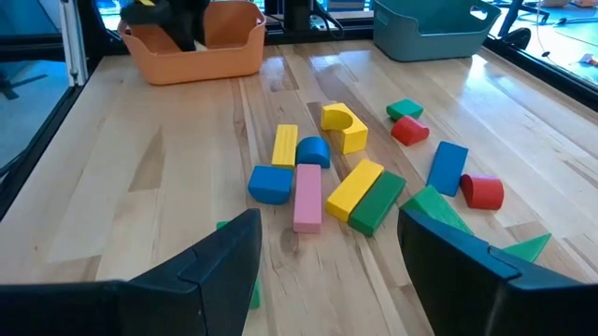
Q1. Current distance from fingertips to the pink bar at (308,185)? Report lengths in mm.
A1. 184 millimetres.

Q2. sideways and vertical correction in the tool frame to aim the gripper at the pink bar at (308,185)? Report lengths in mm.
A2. It's 7 millimetres left and 63 millimetres down.

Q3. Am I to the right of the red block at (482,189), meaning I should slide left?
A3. no

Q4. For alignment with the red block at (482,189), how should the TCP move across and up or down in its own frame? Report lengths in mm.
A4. You'd move 161 millimetres right and 66 millimetres down.

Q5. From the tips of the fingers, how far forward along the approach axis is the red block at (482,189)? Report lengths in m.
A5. Looks like 0.169 metres.

